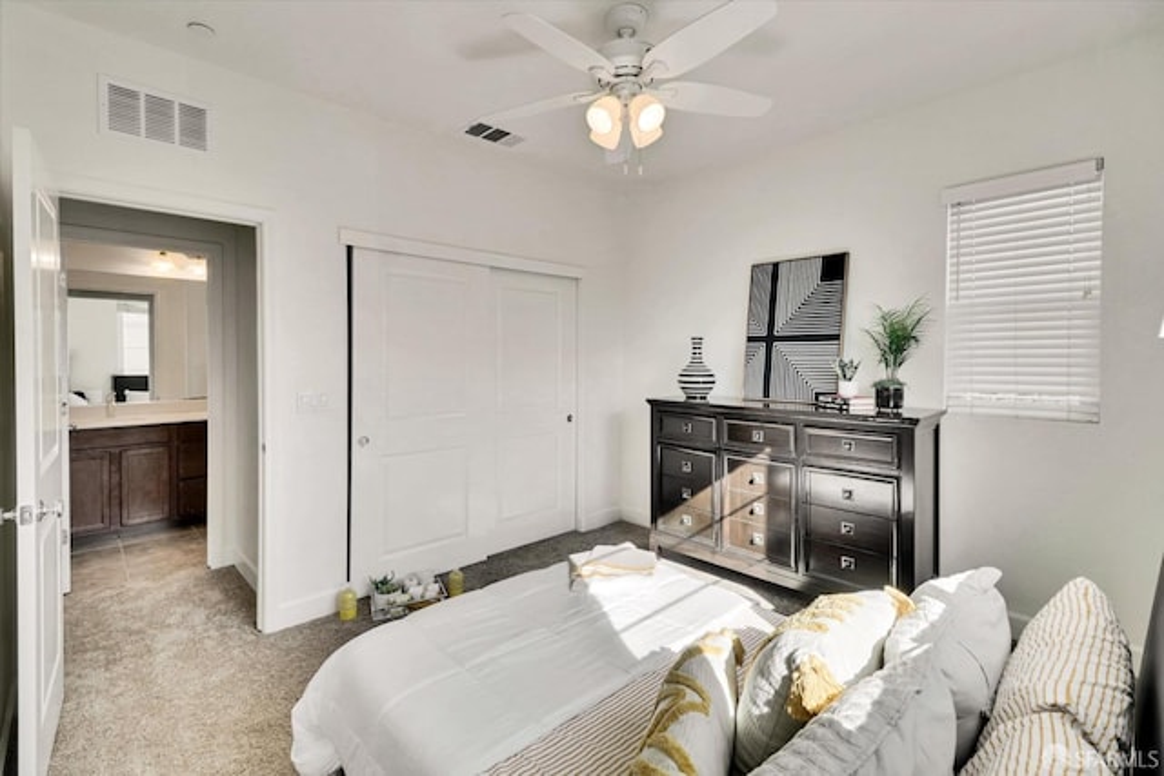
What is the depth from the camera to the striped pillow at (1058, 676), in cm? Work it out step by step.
Edge pixels: (1079, 577), (1120, 775)
True span across the view ≈ 37.1 cm
Span in pixels = √((1120 − 1079)² + (775 − 577)²) = 202 px
Focal length ≈ 560 px
Distance = focal length × true span ÷ span in pixels = 560 × 37.1 ÷ 202 = 102.9 cm
